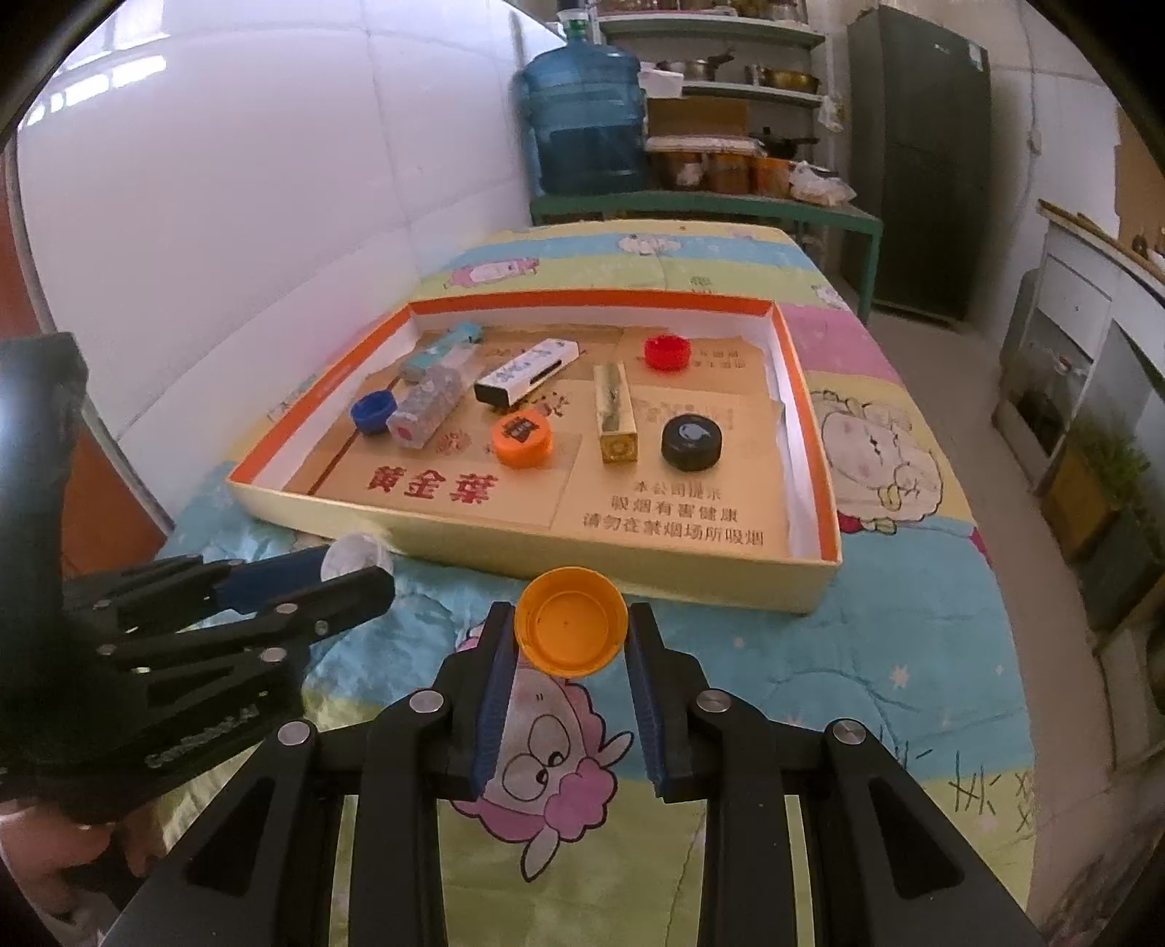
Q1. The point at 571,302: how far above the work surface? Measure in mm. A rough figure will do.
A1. ~24 mm

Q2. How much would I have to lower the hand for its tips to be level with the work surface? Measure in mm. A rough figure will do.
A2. ~32 mm

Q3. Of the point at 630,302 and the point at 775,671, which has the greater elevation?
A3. the point at 630,302

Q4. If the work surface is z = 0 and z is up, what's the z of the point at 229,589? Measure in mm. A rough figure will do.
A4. ~46 mm

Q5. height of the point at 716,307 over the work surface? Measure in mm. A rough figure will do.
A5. ~25 mm

